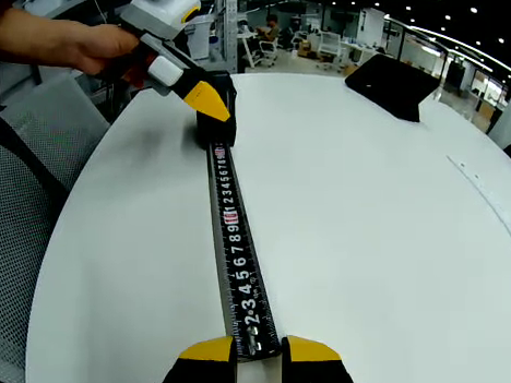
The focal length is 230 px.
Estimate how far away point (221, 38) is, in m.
1.085
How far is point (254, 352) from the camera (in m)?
0.101
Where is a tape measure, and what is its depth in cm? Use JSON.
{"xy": [244, 297], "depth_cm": 12.5}
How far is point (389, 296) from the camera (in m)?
0.143
